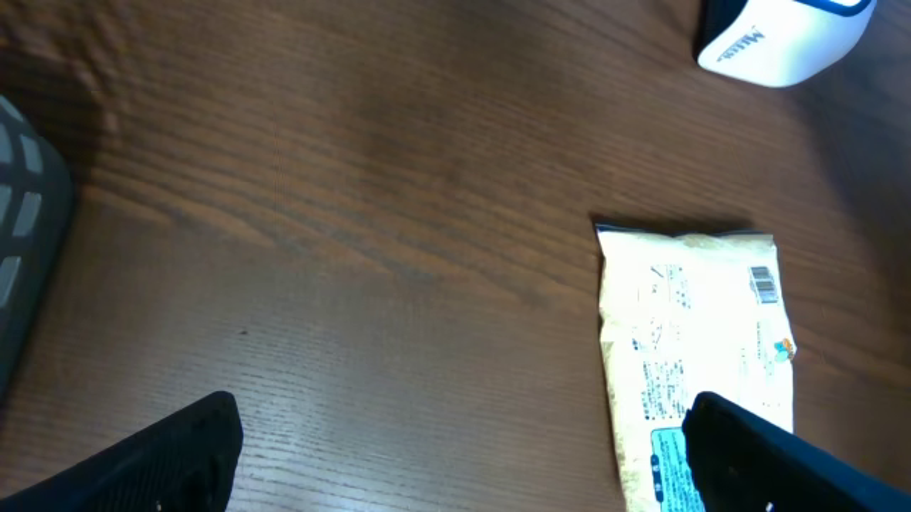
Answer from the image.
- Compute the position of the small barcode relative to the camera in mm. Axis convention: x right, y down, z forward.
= (197, 15, 298)
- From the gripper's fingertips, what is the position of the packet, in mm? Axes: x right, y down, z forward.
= (156, 18, 204)
